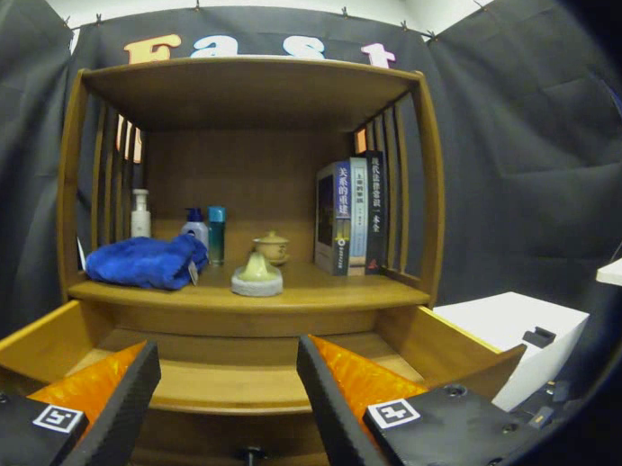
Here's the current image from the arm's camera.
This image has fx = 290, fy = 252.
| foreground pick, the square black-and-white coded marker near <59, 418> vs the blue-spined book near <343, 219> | square black-and-white coded marker |
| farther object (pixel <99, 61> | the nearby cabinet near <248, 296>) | pixel <99, 61> |
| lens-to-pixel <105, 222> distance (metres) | 0.451 |
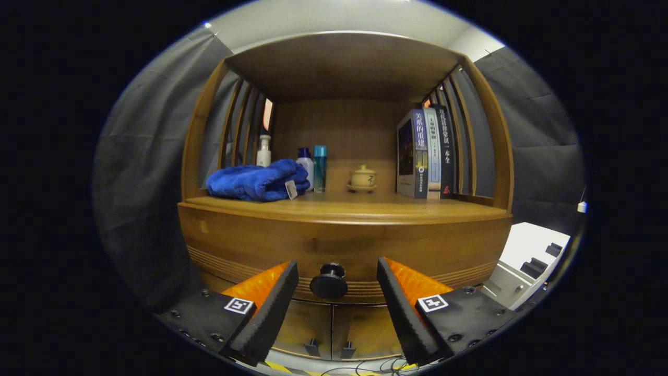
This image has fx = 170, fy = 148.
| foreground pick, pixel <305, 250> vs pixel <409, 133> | pixel <305, 250> |
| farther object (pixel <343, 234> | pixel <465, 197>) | pixel <465, 197> |
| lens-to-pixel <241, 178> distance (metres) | 0.250 |
